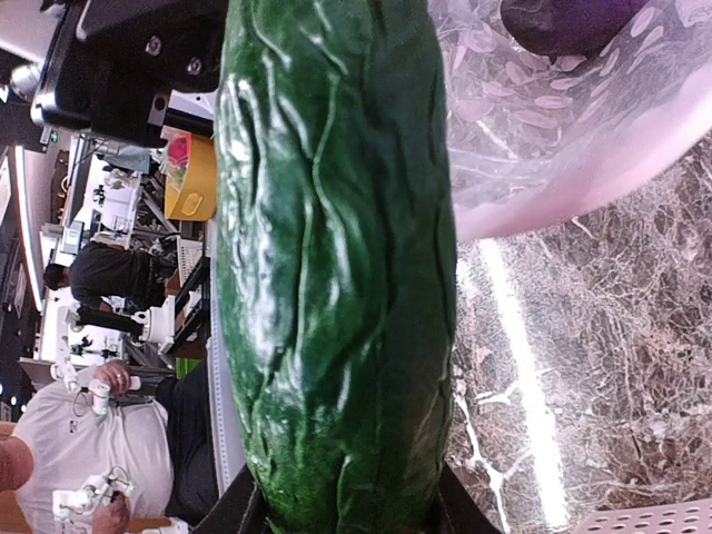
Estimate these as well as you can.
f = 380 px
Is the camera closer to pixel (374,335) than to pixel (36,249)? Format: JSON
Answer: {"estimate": true}
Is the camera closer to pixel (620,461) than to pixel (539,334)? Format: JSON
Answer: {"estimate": true}
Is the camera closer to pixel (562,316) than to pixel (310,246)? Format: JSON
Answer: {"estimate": false}
